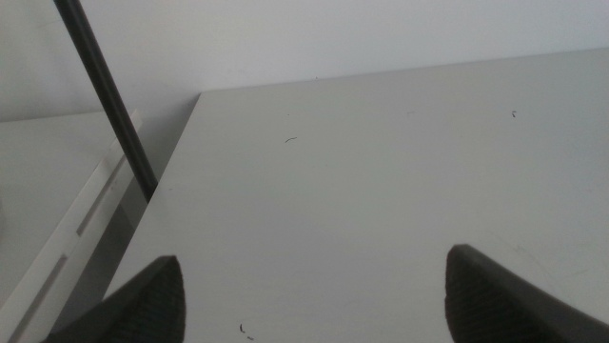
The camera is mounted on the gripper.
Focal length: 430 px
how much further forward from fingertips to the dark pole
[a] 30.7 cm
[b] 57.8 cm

[a] 30.7 cm

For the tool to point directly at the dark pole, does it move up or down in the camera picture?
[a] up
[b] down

[a] up

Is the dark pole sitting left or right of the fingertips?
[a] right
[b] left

[b] left

